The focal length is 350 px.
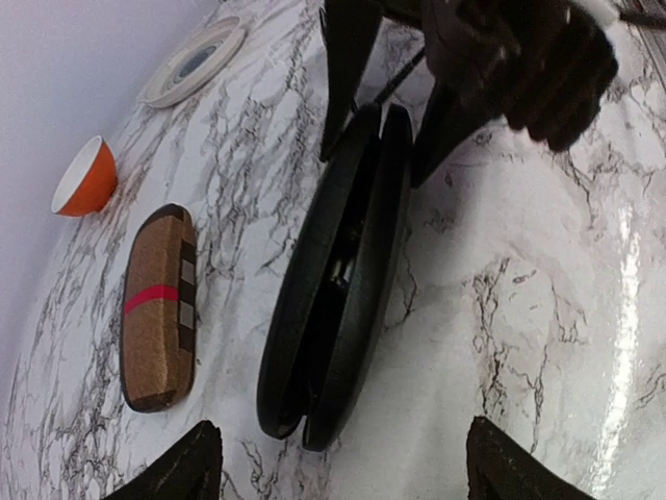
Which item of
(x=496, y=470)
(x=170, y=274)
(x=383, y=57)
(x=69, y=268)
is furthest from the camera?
(x=69, y=268)

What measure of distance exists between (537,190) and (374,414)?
13.9 cm

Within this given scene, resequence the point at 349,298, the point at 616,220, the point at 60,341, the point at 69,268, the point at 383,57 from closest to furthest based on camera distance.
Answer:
1. the point at 349,298
2. the point at 616,220
3. the point at 383,57
4. the point at 60,341
5. the point at 69,268

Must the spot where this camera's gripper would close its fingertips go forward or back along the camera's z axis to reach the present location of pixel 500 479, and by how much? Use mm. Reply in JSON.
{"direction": "back", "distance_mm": 25}

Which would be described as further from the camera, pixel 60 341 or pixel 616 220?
pixel 60 341

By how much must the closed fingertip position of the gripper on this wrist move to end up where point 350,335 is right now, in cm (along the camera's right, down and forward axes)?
(0.2, -2.8, 1.6)

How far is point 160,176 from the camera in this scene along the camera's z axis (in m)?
0.342

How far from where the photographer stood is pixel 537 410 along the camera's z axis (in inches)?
4.83

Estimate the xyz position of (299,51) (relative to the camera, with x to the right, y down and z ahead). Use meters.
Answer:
(-0.043, -0.218, 0.329)

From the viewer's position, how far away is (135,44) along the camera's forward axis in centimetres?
51.6

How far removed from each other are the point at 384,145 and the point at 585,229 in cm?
10.7

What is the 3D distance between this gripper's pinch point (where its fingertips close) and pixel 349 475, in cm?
7.1

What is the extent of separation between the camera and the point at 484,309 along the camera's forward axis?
0.151 meters

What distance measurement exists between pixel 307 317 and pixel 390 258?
0.034 metres

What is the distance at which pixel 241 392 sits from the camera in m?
0.188

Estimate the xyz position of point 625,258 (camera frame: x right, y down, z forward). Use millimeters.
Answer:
(135, 1, 128)

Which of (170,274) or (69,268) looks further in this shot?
(69,268)

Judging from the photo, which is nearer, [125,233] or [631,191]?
[631,191]

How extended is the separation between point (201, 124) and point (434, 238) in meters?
0.298

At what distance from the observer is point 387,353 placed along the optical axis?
0.534 feet

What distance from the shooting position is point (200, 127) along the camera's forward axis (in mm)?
346

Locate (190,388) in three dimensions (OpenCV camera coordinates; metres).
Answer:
(-0.097, 0.085, 0.205)

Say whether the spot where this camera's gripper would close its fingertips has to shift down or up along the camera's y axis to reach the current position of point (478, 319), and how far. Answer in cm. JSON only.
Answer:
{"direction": "up", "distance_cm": 2.5}

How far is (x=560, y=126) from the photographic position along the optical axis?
0.052 metres

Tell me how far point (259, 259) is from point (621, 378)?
0.212m

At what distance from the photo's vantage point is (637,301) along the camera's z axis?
0.390 feet

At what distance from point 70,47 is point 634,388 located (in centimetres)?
78.4
